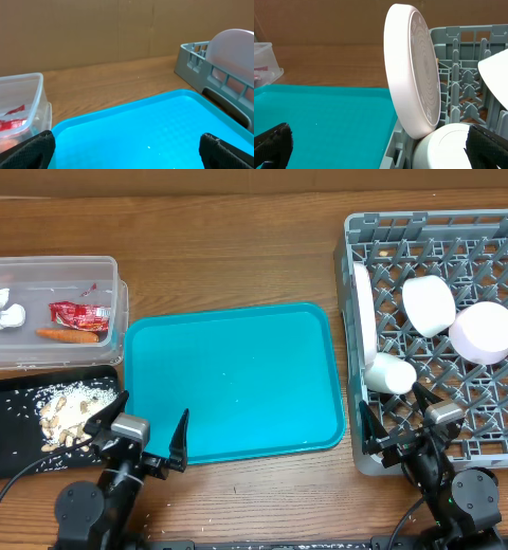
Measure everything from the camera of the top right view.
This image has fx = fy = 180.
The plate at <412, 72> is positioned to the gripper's right.
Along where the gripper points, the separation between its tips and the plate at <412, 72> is 9.3 centimeters.
